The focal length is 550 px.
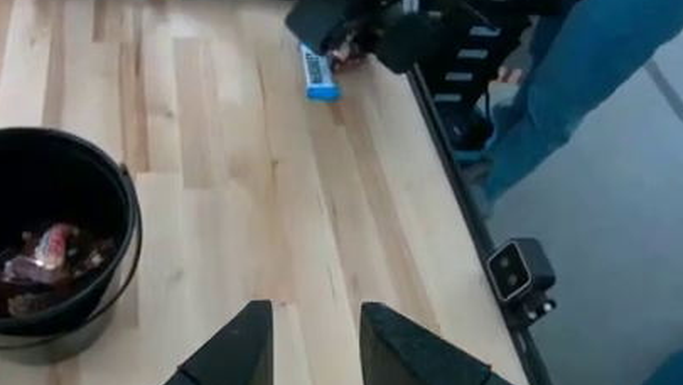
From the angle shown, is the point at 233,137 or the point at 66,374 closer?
the point at 66,374

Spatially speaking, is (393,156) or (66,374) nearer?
(66,374)

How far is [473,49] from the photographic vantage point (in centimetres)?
85.4

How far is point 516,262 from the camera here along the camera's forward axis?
19.44 inches

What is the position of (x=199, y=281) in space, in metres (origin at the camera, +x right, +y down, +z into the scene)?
(-0.120, 0.074, 0.446)

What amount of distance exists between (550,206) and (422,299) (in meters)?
1.509

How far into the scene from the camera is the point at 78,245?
38.5 centimetres

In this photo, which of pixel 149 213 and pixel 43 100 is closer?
pixel 149 213

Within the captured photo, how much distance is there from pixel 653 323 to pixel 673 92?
121.6cm

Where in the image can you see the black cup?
(4, 250)

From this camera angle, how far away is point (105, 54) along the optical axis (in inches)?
22.57

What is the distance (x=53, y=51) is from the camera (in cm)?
55.6

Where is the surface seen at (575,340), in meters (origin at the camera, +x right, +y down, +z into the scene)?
(0.648, 0.415, 1.592)

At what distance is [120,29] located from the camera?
60.3cm

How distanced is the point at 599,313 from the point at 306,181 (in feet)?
4.669

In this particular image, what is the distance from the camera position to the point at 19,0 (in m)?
0.588

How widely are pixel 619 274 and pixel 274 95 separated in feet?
5.079

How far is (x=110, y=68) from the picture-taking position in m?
0.564
